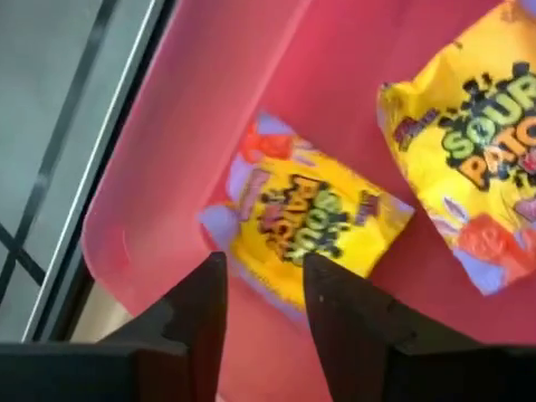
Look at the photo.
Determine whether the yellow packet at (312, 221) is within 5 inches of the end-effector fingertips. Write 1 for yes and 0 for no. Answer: 1
